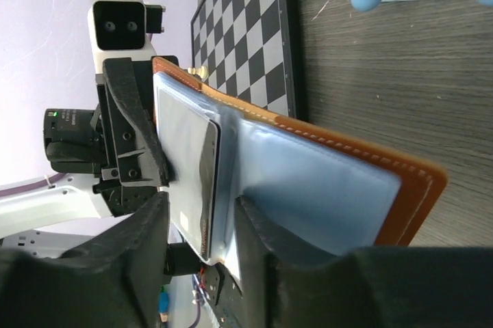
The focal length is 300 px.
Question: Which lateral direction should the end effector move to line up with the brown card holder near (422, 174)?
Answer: right

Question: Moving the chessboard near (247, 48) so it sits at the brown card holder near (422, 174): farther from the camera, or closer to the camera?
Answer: closer

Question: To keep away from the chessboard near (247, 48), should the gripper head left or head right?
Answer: left

